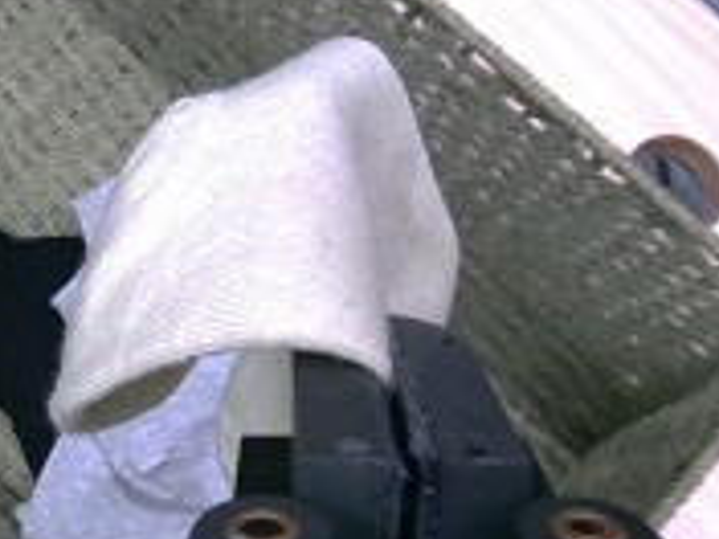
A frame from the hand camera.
Less than 27 centimetres between the lens and the cream sock at column 279, row 230?
=> yes
How far does the spot at column 512, row 377 lie from the point of view of this shot? Use centimeters. A rough figure will do. Leave out the unit.
=> 38
How far is the spot at column 541, row 459 from where the picture was taken? Use centimeters. A rough figure will do. Leave out the unit.
=> 37
Now determine: the spot at column 492, row 120 or the spot at column 173, row 38, which is farther from the camera?
=> spot at column 173, row 38
Report the depth value at the spot at column 529, row 247. Use centimeters. A rough figure will do. Leave out the unit.
=> 36
Give me the direct distance from the cream sock at column 279, row 230 to the spot at column 439, row 136. Use centimeters. A rough figure will do. Leave out the unit.
=> 24
How far away does the spot at column 439, row 136 sit from the point where this was shot? Use centimeters. A rough figure will do. Leave out the unit.
=> 34
